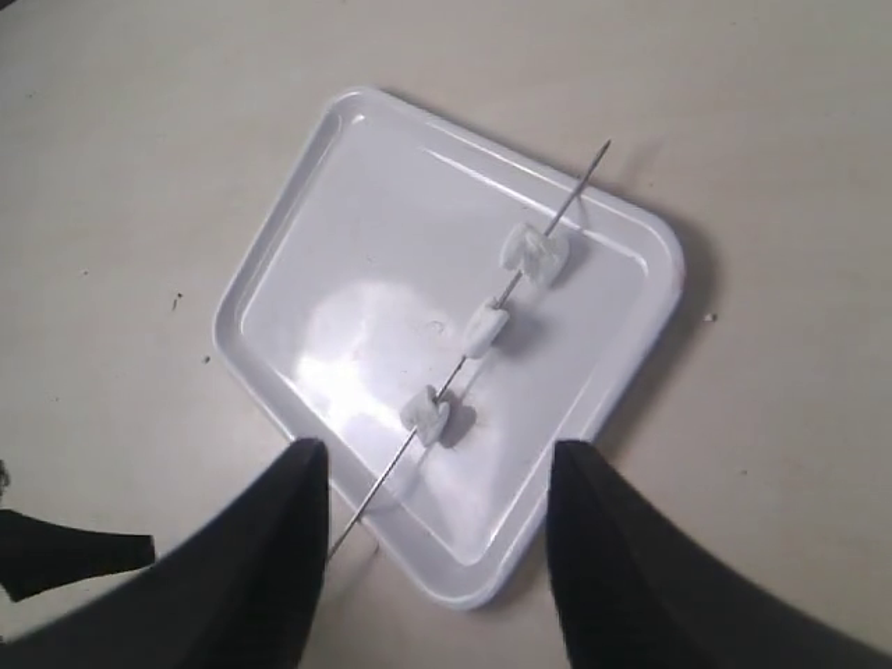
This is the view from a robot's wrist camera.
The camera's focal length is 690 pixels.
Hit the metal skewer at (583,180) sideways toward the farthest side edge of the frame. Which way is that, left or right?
left
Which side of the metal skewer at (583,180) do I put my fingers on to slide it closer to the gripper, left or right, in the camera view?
right
